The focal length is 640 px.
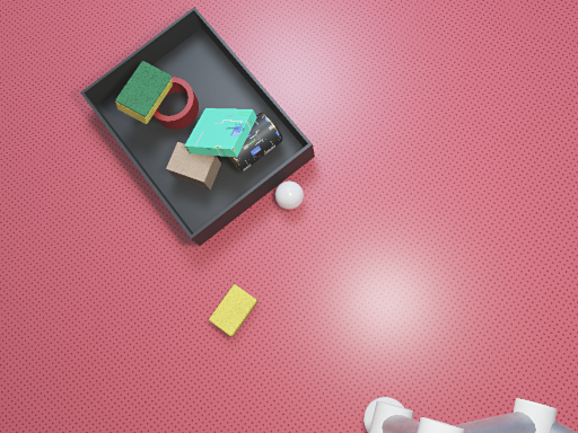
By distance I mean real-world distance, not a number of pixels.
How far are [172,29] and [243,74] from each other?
17.6cm

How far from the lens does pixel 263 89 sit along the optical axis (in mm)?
1291

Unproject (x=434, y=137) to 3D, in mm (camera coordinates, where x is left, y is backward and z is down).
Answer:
(-295, -1311, -162)

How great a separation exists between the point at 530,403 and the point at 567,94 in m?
0.663

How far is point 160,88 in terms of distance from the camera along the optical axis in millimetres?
1295

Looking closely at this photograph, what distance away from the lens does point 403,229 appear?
4.174 feet

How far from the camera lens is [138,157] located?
136.1 centimetres

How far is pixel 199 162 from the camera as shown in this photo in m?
1.280

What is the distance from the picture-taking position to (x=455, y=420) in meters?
1.180

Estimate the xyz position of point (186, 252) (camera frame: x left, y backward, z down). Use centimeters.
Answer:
(20.9, -130.5, 7.3)

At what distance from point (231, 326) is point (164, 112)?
0.487 meters

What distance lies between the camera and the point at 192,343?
1.260 m

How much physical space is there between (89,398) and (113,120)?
58.3 centimetres

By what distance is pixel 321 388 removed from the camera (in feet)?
3.989

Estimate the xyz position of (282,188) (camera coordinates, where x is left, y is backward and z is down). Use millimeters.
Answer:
(13, -1260, -54)

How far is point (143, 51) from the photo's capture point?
1.349 meters

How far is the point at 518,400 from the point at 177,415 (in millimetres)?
628

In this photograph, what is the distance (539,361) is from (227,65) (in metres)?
0.868
